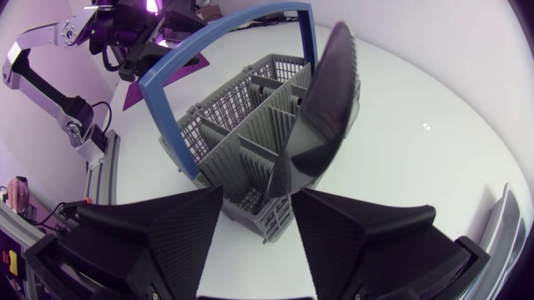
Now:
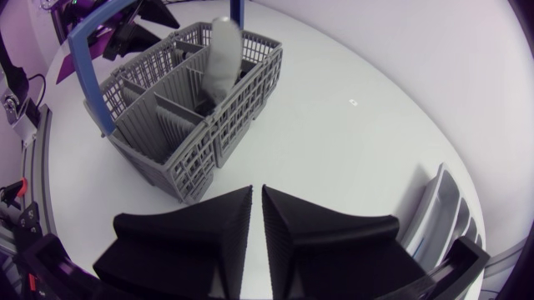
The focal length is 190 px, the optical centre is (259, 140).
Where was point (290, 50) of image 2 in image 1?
[360, 74]
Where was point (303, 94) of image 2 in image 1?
[380, 123]
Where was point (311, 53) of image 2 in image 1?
[380, 76]
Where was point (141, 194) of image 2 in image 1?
[221, 229]
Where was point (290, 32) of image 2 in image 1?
[356, 55]
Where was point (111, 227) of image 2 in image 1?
hidden
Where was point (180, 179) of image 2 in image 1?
[270, 225]
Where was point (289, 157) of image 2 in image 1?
[370, 191]
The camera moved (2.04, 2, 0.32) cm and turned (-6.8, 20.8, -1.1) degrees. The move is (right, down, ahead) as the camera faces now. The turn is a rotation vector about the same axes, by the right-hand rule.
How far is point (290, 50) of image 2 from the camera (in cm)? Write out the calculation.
In image 1: (360, 74)
Lens distortion: too large to triangulate
Depth by eye ≈ 45.9 cm
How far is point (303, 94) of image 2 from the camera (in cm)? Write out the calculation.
In image 1: (380, 123)
Lens distortion: too large to triangulate
Depth by eye ≈ 35.8 cm
